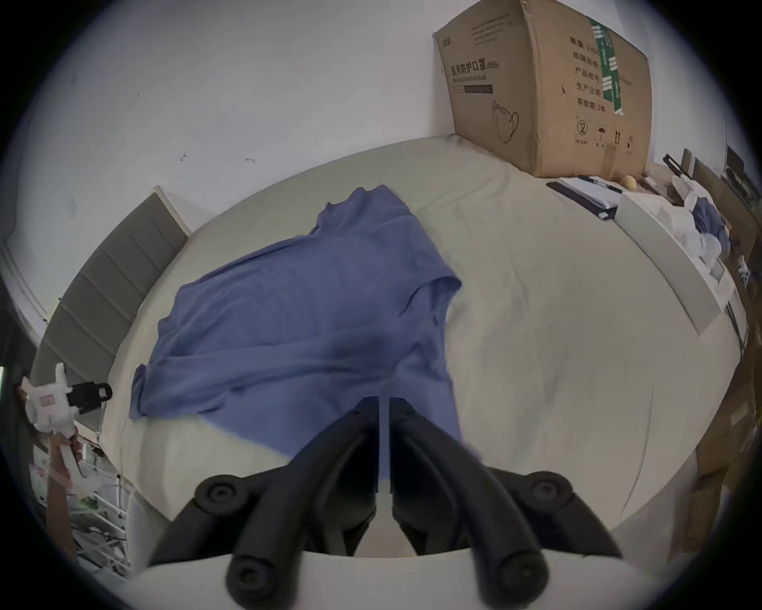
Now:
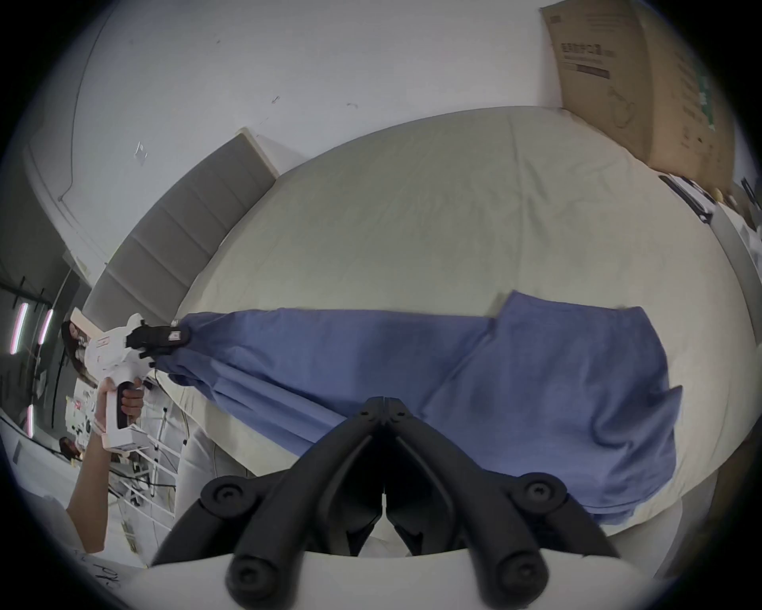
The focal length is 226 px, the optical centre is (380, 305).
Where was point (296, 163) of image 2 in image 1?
[205, 220]
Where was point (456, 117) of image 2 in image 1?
[343, 163]
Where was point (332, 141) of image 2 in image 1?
[236, 197]
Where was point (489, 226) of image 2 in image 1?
[316, 296]
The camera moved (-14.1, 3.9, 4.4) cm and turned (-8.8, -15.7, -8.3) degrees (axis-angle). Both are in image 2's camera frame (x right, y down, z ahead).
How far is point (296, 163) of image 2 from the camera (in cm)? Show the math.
In image 1: (205, 220)
Lens distortion: too large to triangulate
Depth by eye ≈ 103.7 cm
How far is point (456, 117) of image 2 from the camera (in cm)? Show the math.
In image 1: (343, 163)
Lens distortion: too large to triangulate
Depth by eye ≈ 61.1 cm
